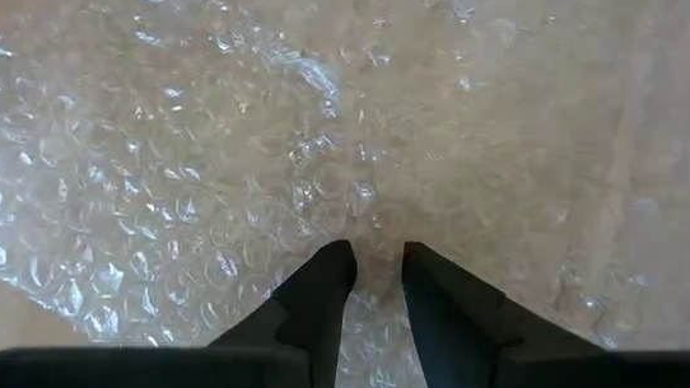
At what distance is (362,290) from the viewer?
111 mm

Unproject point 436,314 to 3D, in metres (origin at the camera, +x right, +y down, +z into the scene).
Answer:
(0.018, 0.024, 0.082)

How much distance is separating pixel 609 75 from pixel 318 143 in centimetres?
8.6

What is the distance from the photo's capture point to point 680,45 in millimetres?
121

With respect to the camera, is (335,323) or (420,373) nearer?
(335,323)

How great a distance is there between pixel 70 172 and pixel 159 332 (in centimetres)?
4.8

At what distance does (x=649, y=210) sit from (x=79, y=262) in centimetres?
15.7

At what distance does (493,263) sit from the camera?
0.11 meters

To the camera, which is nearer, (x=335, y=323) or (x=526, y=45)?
(x=335, y=323)

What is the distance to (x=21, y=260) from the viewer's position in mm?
104

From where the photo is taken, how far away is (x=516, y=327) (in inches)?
2.52

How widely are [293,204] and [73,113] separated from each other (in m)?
0.06

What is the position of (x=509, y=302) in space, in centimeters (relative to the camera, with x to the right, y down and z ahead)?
(2.9, 1.9, 7.3)

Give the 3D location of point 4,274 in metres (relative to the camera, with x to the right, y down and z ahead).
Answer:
(-0.088, 0.021, 0.104)

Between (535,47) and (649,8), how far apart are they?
37mm

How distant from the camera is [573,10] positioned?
0.12 metres

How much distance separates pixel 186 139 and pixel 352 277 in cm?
5.7

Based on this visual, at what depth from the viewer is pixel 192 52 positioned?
110 millimetres

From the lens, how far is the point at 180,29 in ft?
0.36

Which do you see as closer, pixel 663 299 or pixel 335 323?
pixel 335 323

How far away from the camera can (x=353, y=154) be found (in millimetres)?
112
